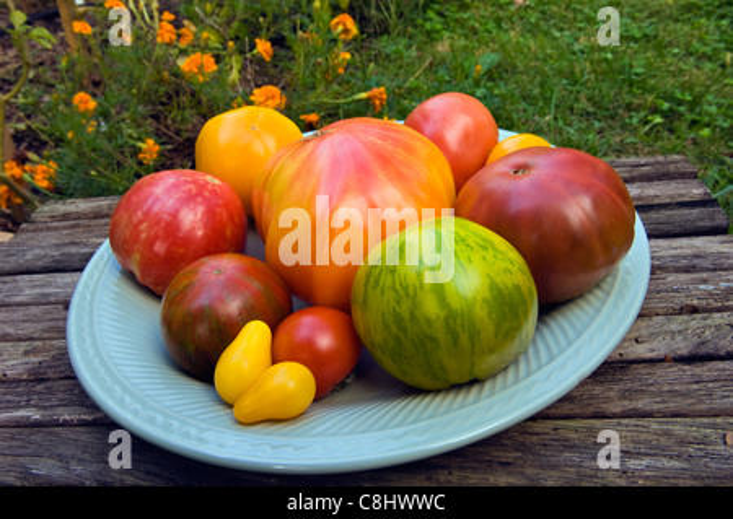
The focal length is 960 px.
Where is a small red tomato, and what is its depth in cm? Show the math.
Location: (456, 130)
Edge pixels: (430, 98), (484, 163)
Size in the image = sqrt((484 - 430)^2 + (163 - 98)^2) = 85 px
Real size ≈ 6.0 cm
Distance = focal length * real size / size in the image = 960 * 6.0 / 85 = 67.8 cm
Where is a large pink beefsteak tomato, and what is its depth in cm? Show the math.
Location: (346, 200)
Edge pixels: (267, 261), (427, 139)
Size in the image = sqrt((427 - 267)^2 + (261 - 139)^2) = 201 px
Real size ≈ 12.2 cm
Distance = focal length * real size / size in the image = 960 * 12.2 / 201 = 58.3 cm
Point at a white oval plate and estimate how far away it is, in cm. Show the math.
Location: (351, 410)
Edge pixels: (87, 391), (614, 347)
Size in the image = sqrt((614 - 87)^2 + (391 - 347)^2) = 529 px
Real size ≈ 29.2 cm
Distance = focal length * real size / size in the image = 960 * 29.2 / 529 = 53.0 cm
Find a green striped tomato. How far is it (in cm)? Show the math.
Location: (445, 303)
Edge pixels: (352, 309), (536, 298)
Size in the image = sqrt((536 - 352)^2 + (309 - 298)^2) = 184 px
Real size ≈ 9.9 cm
Distance = focal length * real size / size in the image = 960 * 9.9 / 184 = 51.7 cm
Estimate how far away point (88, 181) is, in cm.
94.5
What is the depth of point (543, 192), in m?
0.560
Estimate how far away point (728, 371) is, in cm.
57.4
